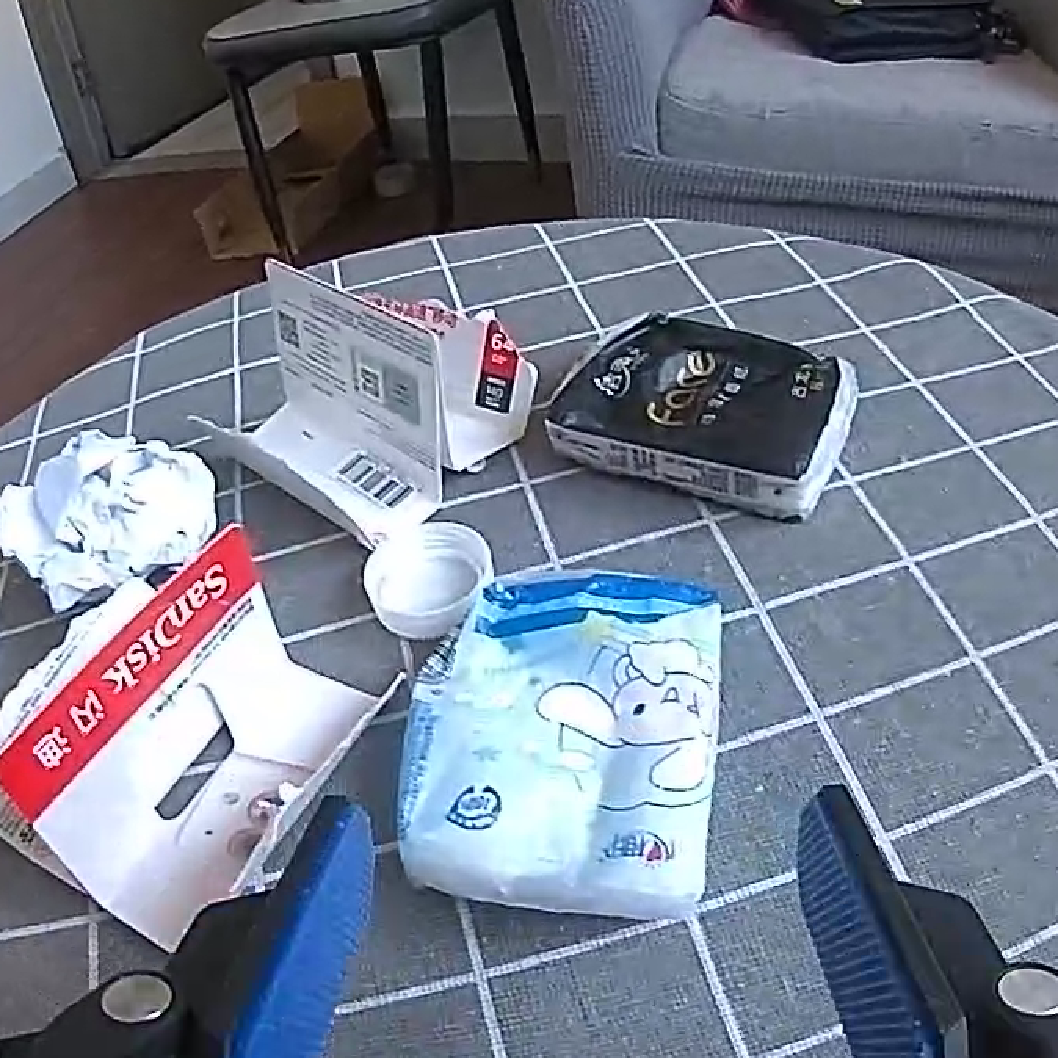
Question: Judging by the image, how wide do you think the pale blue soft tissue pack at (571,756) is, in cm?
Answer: It measures about 6.1 cm.

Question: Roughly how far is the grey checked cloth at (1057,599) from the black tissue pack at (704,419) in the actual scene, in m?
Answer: approx 0.100 m

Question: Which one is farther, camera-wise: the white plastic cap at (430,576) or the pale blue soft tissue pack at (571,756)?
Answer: I'd go with the white plastic cap.

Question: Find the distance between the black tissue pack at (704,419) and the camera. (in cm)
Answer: Estimated at 24.4 cm.

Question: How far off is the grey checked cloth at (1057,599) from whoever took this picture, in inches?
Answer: I'd say 8.4 in.

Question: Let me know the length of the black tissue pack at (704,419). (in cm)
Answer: Probably 7.6 cm.

